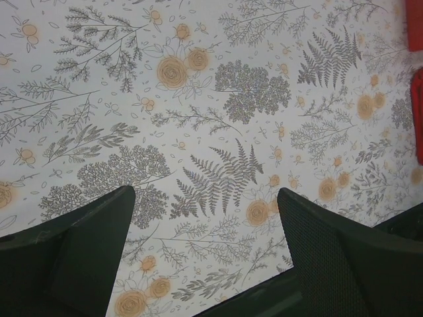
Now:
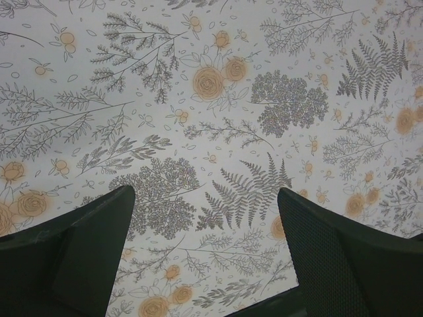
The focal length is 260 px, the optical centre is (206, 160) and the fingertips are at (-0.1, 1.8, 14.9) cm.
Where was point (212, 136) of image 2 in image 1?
[180, 123]
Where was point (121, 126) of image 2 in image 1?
[88, 114]
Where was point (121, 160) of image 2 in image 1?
[89, 149]
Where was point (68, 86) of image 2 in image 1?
[32, 76]
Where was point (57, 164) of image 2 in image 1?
[22, 154]
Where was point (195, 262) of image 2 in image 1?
[172, 252]
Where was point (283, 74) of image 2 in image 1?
[244, 64]
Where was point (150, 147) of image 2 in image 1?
[118, 135]
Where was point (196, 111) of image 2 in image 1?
[162, 100]
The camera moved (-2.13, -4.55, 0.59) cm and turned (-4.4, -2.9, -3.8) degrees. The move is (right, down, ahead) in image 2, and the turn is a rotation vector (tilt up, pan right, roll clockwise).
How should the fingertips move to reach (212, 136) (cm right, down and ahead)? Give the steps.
Match in image 1: (180, 123)
Lens distortion: small
Corrected for the turn = (180, 123) rotated by (4.4, 2.9, 3.8) degrees = (196, 101)
Disparity in y = 101 - 136 = -35 px
Pixels from centre = 101 - 160 = -59 px
Depth = (focal length * move down - pixels from centre * move ahead) / disparity = (260 * (-4.55) - (-59) * 0.59) / (-35) = (-1183 - (-34.81)) / (-35) = -1148.19 / (-35) = 32.8 cm
Right of the camera = (x - centre x) * depth / focal length = (212 - 206) * 32.8 / 260 = 0.8 cm
Down from the camera = (y - centre y) * depth / focal length = (136 - 160) * 32.8 / 260 = -3.0 cm
From the fingertips = (right, down, depth) - fingertips = (0.8, -3.0, 32.8) - (-0.1, 1.8, 14.9) = (0.9, -4.8, 17.9) cm
Between the fingers? no
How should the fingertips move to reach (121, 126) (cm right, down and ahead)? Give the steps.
Match in image 1: (88, 114)
Lens distortion: small
Corrected for the turn = (88, 114) rotated by (4.4, 2.9, 3.8) degrees = (106, 87)
Disparity in y = 87 - 126 = -39 px
Pixels from centre = 87 - 160 = -73 px
Depth = (focal length * move down - pixels from centre * move ahead) / disparity = (260 * (-4.55) - (-73) * 0.59) / (-39) = (-1183 - (-43.07)) / (-39) = -1139.93 / (-39) = 29.2 cm
Right of the camera = (x - centre x) * depth / focal length = (121 - 206) * 29.2 / 260 = -9.5 cm
Down from the camera = (y - centre y) * depth / focal length = (126 - 160) * 29.2 / 260 = -3.8 cm
From the fingertips = (right, down, depth) - fingertips = (-9.5, -3.8, 29.2) - (-0.1, 1.8, 14.9) = (-9.4, -5.6, 14.3) cm
Between the fingers? no
